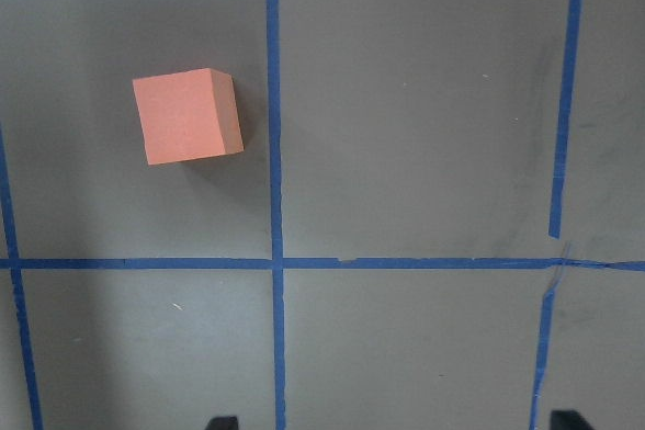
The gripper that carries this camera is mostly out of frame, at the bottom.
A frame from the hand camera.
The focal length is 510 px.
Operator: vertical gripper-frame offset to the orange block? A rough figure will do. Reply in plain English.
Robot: That's 13 cm up, gripper frame.
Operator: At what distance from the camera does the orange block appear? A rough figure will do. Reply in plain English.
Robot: I'd say 37 cm.
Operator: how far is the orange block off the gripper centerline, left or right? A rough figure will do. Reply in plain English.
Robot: Approximately 13 cm to the left.
